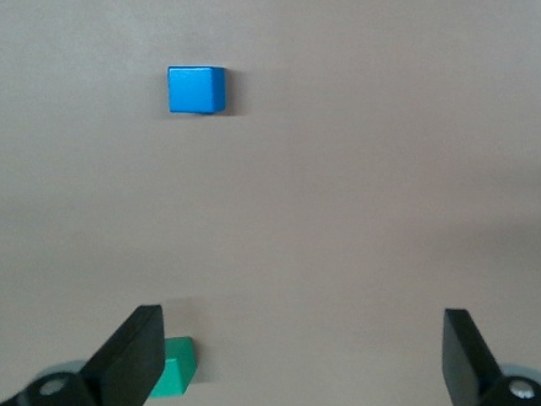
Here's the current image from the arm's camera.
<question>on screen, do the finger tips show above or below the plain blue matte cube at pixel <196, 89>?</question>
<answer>Below</answer>
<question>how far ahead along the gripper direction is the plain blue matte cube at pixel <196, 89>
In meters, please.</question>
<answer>About 0.361 m</answer>
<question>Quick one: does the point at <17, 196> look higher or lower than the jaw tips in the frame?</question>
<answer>Higher</answer>
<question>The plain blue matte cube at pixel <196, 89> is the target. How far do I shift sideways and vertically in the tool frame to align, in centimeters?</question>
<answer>Left 14.1 cm; up 8.1 cm</answer>
